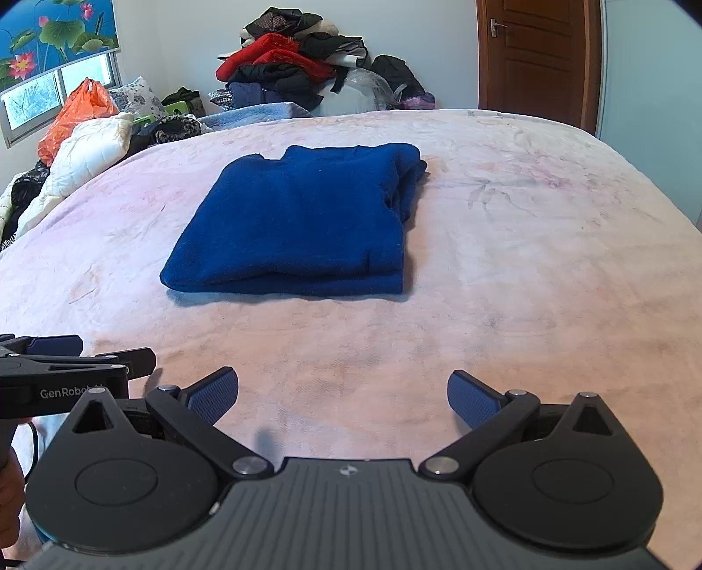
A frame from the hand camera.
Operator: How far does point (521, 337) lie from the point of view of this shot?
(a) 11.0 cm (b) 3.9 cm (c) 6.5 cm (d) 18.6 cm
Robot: (d) 18.6 cm
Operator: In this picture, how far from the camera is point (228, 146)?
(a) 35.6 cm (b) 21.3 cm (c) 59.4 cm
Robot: (c) 59.4 cm
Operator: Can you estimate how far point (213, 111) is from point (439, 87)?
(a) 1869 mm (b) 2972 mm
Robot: (a) 1869 mm
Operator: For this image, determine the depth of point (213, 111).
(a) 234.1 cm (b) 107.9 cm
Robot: (a) 234.1 cm
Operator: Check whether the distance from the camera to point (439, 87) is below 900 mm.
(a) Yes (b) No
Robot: (b) No
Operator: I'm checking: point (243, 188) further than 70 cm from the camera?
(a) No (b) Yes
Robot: (a) No
